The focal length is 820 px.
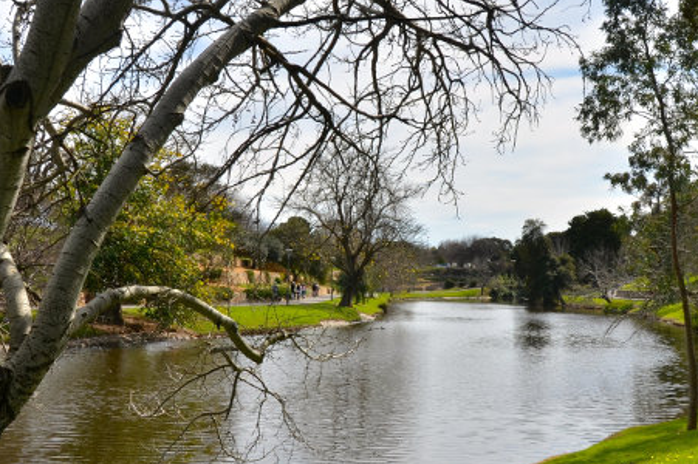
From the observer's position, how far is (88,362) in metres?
27.9

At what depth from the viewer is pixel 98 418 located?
62.5 feet

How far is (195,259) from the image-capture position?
2570cm

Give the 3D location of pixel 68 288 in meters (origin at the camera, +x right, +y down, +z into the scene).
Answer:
(-1.47, 0.30, 4.31)

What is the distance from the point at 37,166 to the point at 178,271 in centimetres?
1270

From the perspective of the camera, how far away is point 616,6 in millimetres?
15688

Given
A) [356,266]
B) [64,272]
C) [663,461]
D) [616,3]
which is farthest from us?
[356,266]

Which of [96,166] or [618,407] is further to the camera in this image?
[618,407]

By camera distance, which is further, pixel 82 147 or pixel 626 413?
pixel 626 413

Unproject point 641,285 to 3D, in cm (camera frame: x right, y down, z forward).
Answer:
(869, 159, 2420)

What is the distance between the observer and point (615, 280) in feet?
93.4

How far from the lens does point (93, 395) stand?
21.9m

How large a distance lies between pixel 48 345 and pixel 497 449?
591 inches

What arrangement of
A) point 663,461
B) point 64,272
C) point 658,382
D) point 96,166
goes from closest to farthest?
point 64,272
point 96,166
point 663,461
point 658,382

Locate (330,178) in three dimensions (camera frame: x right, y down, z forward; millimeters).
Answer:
(-138, -400, 6118)

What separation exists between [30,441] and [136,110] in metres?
13.0

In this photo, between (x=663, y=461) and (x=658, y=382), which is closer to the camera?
(x=663, y=461)

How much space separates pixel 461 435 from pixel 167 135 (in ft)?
53.6

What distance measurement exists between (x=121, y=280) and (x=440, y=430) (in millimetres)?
8861

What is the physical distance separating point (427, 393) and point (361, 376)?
356 centimetres

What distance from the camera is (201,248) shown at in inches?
928

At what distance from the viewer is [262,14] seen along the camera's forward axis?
461 centimetres

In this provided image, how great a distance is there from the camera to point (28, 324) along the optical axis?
4996 mm
